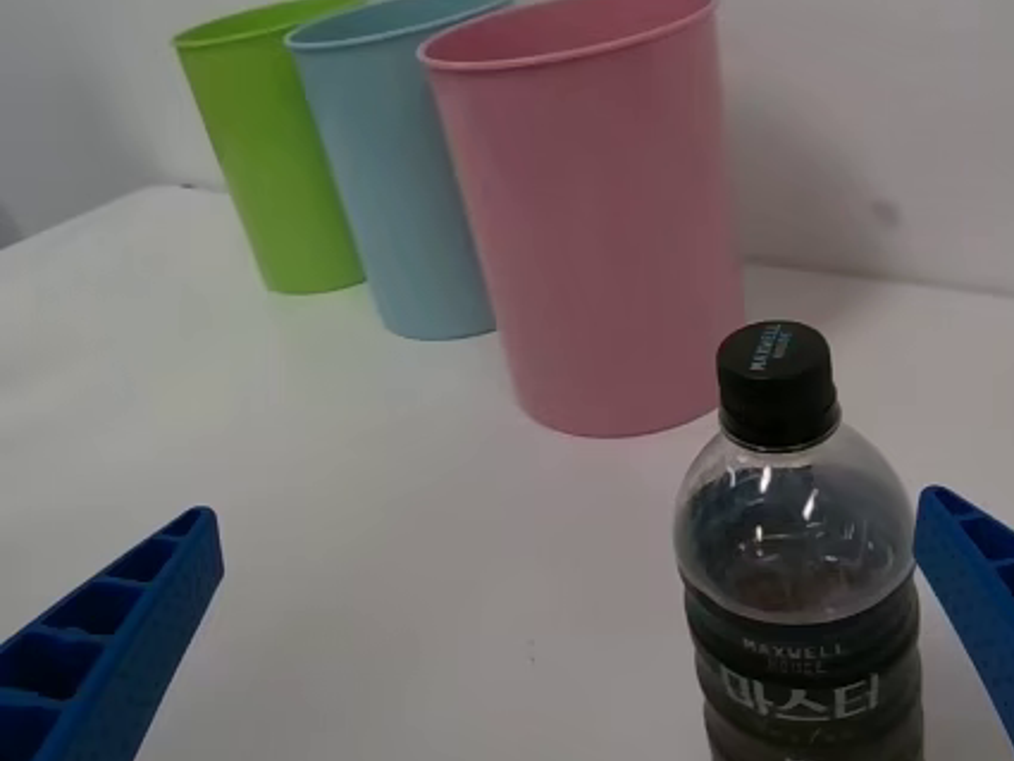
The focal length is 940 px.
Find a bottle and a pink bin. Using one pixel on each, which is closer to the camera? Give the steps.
Bottle: pixel (800, 635), depth: about 24.5 cm
Pink bin: pixel (600, 206), depth: about 46.9 cm
Comparison: 24.5 < 46.9
Answer: bottle
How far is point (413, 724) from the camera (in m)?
0.378
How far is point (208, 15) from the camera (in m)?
0.972
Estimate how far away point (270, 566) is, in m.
0.483
